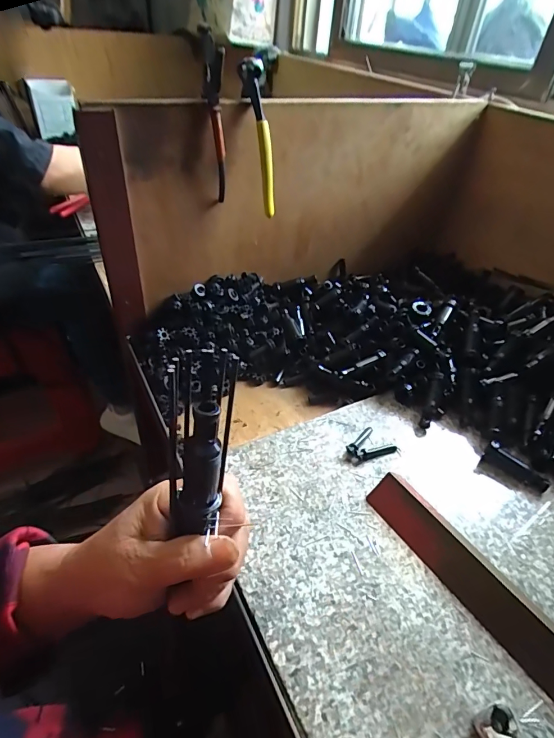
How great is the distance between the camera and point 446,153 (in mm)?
685

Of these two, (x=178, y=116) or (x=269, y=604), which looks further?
(x=178, y=116)

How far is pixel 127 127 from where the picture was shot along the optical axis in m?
0.436

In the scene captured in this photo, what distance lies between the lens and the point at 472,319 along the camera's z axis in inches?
21.42

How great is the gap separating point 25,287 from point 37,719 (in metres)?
0.900

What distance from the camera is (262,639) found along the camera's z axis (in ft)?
1.026

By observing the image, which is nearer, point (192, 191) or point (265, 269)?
point (192, 191)

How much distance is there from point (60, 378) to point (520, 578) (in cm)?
124.9

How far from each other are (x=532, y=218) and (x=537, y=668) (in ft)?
2.260

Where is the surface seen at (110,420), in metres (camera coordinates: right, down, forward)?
(-0.519, 0.161, 1.306)

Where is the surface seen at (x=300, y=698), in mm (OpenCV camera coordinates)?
(16, 227, 288)

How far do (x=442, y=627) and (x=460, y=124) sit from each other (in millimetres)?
706

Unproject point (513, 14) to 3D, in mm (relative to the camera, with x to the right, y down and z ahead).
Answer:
(417, -624, 735)

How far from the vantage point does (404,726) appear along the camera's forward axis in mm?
281

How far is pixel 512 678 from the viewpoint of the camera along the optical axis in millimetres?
306

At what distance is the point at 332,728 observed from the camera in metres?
0.277

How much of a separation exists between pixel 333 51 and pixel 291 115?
0.816m

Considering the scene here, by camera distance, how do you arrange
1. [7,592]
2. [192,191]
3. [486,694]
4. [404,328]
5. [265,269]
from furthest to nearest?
[265,269] → [404,328] → [192,191] → [486,694] → [7,592]

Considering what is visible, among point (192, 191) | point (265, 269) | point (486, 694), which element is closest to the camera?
point (486, 694)

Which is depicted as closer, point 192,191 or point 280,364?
point 192,191

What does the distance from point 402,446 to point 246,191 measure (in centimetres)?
37.7

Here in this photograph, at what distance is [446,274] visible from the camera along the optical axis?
80.1cm

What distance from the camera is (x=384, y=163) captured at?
2.082ft
